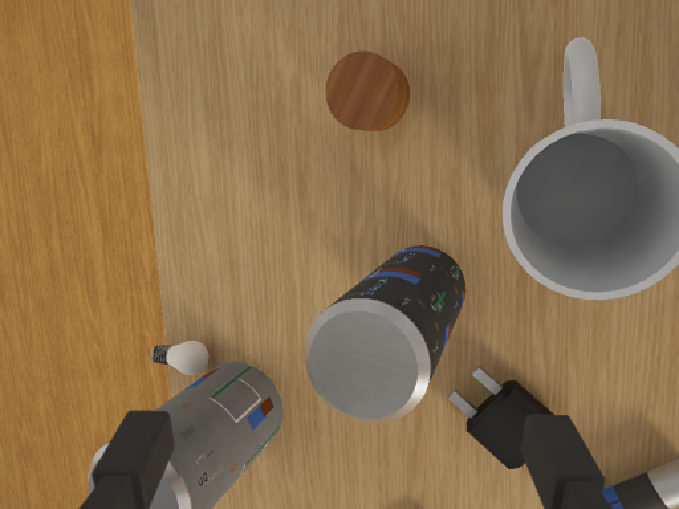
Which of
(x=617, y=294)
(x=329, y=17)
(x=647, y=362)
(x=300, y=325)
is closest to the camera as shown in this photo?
(x=617, y=294)

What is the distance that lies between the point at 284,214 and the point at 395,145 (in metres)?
0.09

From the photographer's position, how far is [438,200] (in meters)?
0.33

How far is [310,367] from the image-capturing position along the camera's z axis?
226 millimetres

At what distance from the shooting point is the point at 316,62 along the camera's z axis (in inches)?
13.36

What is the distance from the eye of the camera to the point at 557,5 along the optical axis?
0.29m

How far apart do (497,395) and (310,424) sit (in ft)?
0.44

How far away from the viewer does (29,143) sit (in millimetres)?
1385

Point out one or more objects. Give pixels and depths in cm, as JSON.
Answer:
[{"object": "can", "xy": [386, 336], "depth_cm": 21.3}, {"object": "bulb", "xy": [182, 357], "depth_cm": 38.4}, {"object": "charger", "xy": [500, 416], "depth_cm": 32.1}, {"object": "mug", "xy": [594, 196], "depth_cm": 29.9}, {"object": "cylinder", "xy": [368, 92], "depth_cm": 30.1}, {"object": "battery", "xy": [647, 489], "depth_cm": 30.4}]

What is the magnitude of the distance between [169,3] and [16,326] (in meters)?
1.44

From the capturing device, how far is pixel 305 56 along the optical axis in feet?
1.12

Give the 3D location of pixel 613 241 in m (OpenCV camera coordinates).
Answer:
(0.141, -0.007, 0.285)

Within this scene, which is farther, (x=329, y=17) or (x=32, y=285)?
(x=32, y=285)

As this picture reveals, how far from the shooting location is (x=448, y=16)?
310 mm

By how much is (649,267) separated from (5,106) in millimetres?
1563

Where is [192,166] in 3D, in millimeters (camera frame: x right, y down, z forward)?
(-101, -61, 381)

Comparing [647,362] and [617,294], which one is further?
[647,362]

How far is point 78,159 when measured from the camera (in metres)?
1.34
